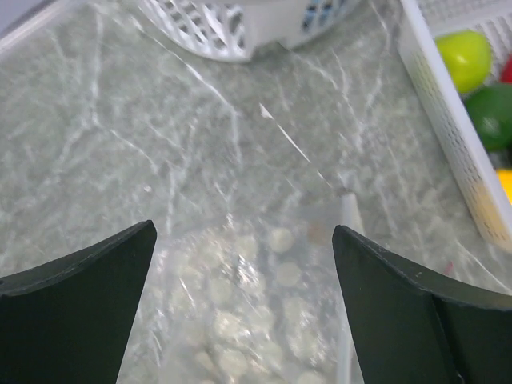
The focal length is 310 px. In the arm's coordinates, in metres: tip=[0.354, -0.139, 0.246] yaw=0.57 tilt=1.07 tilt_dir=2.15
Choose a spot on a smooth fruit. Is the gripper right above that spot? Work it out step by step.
Smooth fruit: at (465, 50)
Spot straight below the gripper: (256, 244)
Offset right in the image: about 0.222 m
Offset up in the image: about 0.202 m
Image right, in the arm's axes = (cos(yaw), sin(yaw)) = (cos(0.57), sin(0.57)) = (0.842, 0.540)
Image up, in the arm's axes = (-sin(yaw), cos(yaw)) = (-0.540, 0.842)
Move = offset right * image right + offset up * image up = 0.222 * (0.842, 0.540) + 0.202 * (-0.540, 0.842) = (0.078, 0.290) m
New position = tip + move = (0.354, -0.139) + (0.078, 0.290) = (0.432, 0.151) m
Distance to move = sqrt(0.078^2 + 0.290^2) = 0.300 m
Lined up (within 0.02 m)? 0.300 >= 0.02, so no
